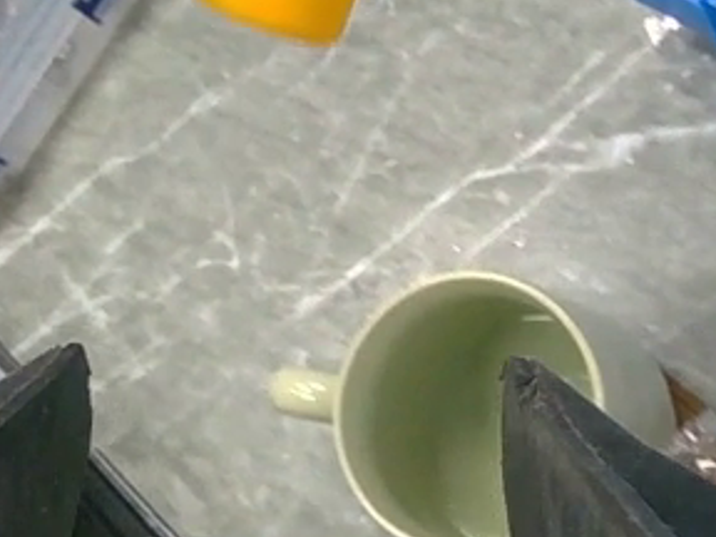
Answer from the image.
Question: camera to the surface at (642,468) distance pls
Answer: 10.2 cm

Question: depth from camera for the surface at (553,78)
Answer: 48.4 cm

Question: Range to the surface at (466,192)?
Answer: 48.9 cm

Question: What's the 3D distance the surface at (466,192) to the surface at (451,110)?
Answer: 4.2 cm

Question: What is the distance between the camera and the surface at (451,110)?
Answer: 50.2 cm

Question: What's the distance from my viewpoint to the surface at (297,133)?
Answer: 53.8 cm

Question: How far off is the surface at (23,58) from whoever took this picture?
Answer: 58.5 cm

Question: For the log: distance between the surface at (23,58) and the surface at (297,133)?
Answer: 16.7 cm

